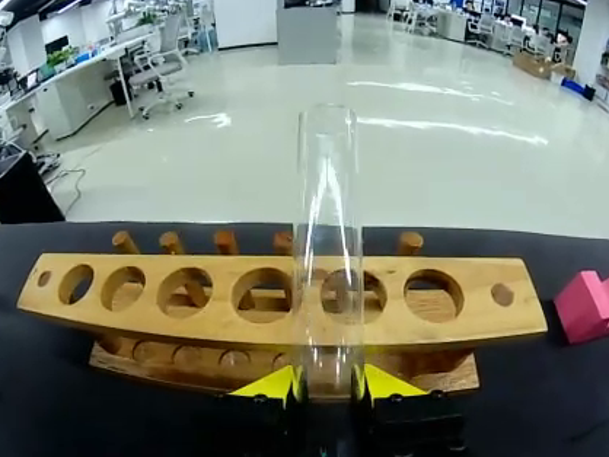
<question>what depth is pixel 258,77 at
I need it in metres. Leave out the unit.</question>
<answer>3.04</answer>
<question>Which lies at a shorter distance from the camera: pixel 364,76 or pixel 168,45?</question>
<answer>pixel 168,45</answer>
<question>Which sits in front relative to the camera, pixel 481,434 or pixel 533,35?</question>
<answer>pixel 481,434</answer>
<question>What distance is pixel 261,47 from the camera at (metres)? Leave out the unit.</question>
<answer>4.28</answer>
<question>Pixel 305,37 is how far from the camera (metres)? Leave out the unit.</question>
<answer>3.06</answer>
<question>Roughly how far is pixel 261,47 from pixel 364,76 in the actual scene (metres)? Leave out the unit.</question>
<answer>2.28</answer>
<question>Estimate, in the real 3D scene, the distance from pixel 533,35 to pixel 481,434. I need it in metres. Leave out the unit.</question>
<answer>6.94</answer>
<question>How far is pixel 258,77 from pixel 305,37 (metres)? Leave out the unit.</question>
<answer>0.75</answer>
